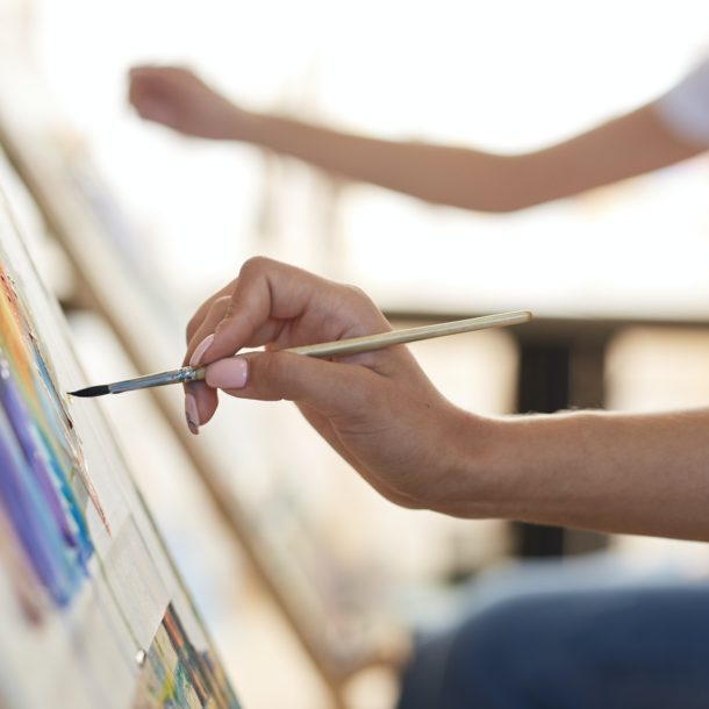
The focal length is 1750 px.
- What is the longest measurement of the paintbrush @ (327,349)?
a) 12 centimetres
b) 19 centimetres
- b)
